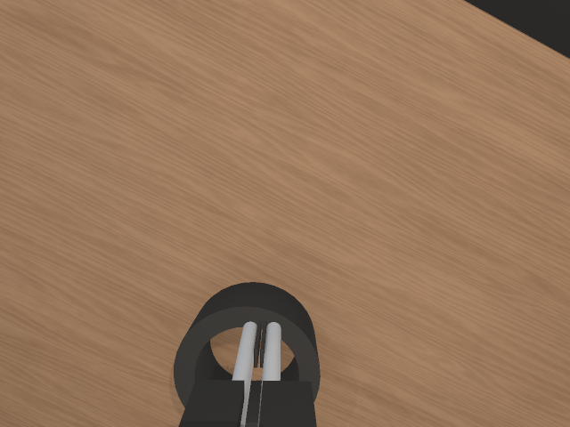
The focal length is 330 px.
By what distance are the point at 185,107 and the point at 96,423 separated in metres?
0.29

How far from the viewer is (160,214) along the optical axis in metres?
0.27

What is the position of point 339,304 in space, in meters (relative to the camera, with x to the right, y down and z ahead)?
(0.046, 0.077, 0.281)

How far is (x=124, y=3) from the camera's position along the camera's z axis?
24.7cm

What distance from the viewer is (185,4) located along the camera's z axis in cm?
24.7

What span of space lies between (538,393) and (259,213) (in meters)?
0.29

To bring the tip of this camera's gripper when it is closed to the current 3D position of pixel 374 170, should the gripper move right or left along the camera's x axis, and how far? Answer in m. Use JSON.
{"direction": "right", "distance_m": 0.083}

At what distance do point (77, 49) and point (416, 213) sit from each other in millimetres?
293

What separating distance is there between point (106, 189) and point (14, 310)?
138 millimetres

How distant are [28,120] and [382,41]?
0.28 metres

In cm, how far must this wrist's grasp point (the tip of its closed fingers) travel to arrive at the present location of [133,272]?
15.9

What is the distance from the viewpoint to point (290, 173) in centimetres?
26.5

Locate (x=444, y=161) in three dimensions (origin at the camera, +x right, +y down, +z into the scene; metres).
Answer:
(0.126, -0.041, 0.262)

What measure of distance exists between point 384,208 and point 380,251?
36 mm

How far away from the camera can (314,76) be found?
253 millimetres

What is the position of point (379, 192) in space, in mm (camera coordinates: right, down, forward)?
(76, -17, 266)

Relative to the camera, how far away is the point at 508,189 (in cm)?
26.4

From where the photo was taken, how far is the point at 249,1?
246 mm

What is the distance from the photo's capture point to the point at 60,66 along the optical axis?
255 mm

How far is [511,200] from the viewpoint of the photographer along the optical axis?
26.6cm

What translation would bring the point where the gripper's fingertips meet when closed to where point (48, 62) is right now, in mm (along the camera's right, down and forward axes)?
(-170, -175, 84)
